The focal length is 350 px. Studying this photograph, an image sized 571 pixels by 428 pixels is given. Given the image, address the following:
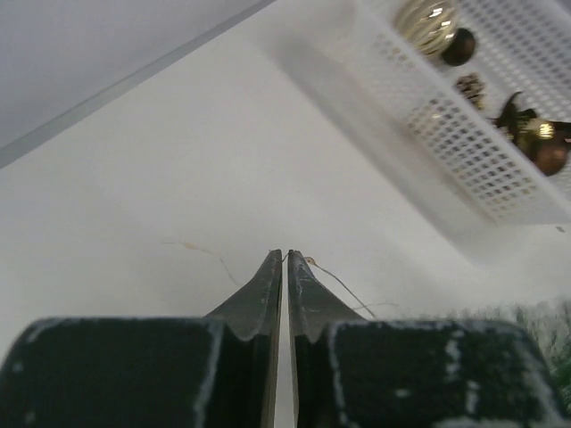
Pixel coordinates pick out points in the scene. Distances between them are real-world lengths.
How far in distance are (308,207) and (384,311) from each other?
0.414 ft

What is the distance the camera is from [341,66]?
43.8 cm

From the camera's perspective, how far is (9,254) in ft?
0.884

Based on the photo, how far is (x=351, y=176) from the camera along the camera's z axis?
1.251 feet

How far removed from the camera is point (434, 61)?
18.77 inches

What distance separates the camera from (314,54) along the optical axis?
0.434m

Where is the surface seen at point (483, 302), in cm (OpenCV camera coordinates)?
(20.8, 9.7, 36.8)

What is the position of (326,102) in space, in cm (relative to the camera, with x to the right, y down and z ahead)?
(4.5, -13.0, 41.1)

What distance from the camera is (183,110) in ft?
1.171

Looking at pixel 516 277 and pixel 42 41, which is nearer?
pixel 42 41

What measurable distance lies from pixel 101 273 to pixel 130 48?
221 millimetres

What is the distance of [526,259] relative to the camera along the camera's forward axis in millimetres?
406

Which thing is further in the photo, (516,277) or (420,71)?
(516,277)

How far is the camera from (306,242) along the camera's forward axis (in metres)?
0.339

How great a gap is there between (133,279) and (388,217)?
25.7 centimetres

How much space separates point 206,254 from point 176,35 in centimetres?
24.7
